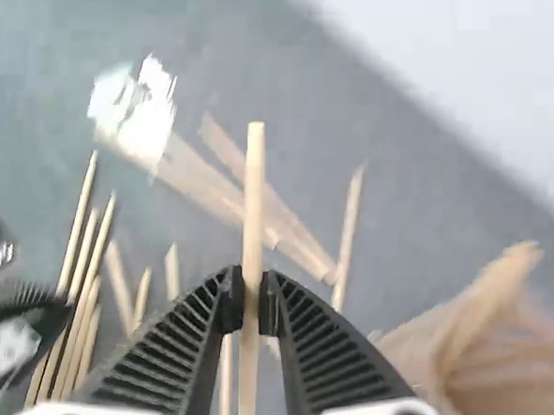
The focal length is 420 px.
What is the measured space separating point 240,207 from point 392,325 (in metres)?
0.165

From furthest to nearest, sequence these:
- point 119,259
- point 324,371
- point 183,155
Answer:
point 183,155
point 119,259
point 324,371

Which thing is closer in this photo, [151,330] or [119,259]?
[151,330]

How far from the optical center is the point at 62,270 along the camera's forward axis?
0.327m

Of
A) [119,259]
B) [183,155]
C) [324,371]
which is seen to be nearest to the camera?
[324,371]

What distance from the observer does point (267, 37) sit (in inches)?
18.86

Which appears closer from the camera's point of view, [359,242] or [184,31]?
[359,242]

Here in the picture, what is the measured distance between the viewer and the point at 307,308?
0.109 metres

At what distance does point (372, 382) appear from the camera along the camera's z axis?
0.279 feet

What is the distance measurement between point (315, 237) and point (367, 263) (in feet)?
0.171

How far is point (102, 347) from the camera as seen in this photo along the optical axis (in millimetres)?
311

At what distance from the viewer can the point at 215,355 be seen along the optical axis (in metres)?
0.105

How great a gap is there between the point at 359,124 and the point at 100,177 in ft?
0.849

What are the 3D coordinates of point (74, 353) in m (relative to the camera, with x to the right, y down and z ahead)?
(-0.143, 0.104, 0.303)

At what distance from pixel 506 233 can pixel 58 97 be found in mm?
449

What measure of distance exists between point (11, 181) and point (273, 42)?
29.6 centimetres

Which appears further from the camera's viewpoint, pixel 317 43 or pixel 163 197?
pixel 317 43

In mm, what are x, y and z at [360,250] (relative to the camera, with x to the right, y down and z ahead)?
(75, 39, 379)

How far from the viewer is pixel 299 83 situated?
1.499 feet

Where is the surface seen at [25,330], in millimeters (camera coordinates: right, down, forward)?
(-138, 67, 235)

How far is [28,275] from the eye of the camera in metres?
0.324

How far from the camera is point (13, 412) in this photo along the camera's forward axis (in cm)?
28.3

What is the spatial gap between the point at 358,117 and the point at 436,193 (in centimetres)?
11.3
